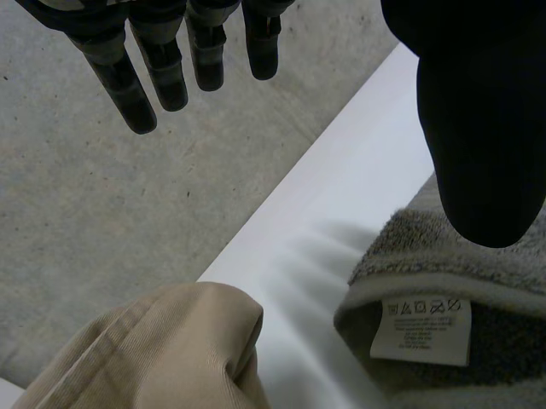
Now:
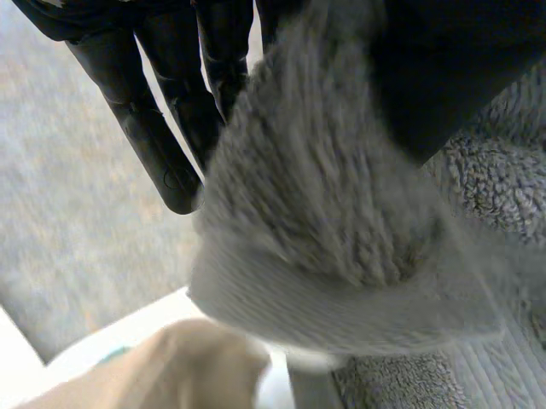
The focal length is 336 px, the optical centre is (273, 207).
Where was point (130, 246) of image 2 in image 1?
[116, 267]
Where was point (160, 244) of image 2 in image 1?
[147, 253]
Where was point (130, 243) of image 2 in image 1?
[115, 264]
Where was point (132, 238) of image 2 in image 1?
[114, 258]
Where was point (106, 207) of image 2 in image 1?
[71, 238]
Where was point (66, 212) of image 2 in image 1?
[33, 260]
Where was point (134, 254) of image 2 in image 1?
[124, 274]
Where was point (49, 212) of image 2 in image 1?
[15, 267]
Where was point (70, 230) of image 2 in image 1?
[45, 277]
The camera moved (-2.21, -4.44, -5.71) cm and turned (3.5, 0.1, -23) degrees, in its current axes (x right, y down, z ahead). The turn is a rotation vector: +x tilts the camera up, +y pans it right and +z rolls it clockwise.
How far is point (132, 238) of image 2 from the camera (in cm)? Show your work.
Match in image 1: (114, 258)
Lens distortion: small
Without the rotation = (114, 258) rotated by (-3.5, -0.1, 23) degrees = (101, 212)
Shift in x = 101 - 132 = -31 px
Pixels from centre = 101 - 273 = -172 px
Depth = (focal length * move right - pixels from centre * move ahead) / shift = (336 * (-2.21) - (-172) * (-5.71)) / (-31) = (-742.56 - 982.12) / (-31) = -1724.68 / (-31) = 55.6 cm
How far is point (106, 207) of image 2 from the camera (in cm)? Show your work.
Match in image 1: (71, 238)
Lens distortion: small
Without the rotation = (71, 238) rotated by (-3.5, -0.1, 23) degrees = (70, 176)
Shift in x = 70 - 106 = -36 px
Pixels from centre = 70 - 273 = -203 px
Depth = (focal length * move right - pixels from centre * move ahead) / shift = (336 * (-2.21) - (-203) * (-5.71)) / (-36) = (-742.56 - 1159.13) / (-36) = -1901.69 / (-36) = 52.8 cm
